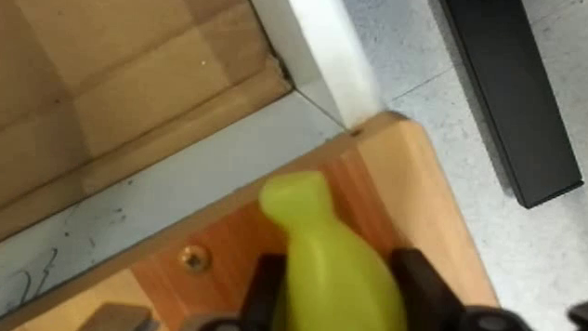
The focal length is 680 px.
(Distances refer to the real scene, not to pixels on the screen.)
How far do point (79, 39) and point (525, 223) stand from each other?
2.350 ft

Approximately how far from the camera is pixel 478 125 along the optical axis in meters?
0.80

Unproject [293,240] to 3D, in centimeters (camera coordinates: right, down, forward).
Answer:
(0.0, 1.7, 15.3)

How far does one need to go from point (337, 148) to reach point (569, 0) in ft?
2.35

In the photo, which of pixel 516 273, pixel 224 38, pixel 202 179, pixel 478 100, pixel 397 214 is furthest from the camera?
pixel 516 273

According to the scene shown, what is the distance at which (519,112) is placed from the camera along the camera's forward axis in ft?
2.56

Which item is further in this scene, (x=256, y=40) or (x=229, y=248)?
(x=256, y=40)

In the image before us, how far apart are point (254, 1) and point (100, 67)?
57 millimetres

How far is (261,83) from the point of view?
23.1 cm

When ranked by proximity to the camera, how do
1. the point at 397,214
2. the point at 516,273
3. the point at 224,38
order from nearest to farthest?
the point at 397,214, the point at 224,38, the point at 516,273

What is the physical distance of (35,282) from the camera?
18.1 centimetres

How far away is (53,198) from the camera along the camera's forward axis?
0.781 feet

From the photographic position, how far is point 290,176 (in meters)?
0.16

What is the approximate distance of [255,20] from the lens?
0.766 feet

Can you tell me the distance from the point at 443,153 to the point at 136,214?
643 millimetres

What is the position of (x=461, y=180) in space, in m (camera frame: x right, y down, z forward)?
(0.191, 0.019, 0.811)

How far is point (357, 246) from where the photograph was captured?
0.497 feet

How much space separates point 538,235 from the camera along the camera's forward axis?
0.85 meters

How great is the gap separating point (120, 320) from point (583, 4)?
2.595 feet

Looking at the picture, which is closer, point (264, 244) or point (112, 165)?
point (264, 244)

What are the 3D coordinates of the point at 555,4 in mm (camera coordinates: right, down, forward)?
(281, -173, 794)

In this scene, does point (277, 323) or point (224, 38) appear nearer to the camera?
point (277, 323)

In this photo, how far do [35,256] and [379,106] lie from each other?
113 millimetres
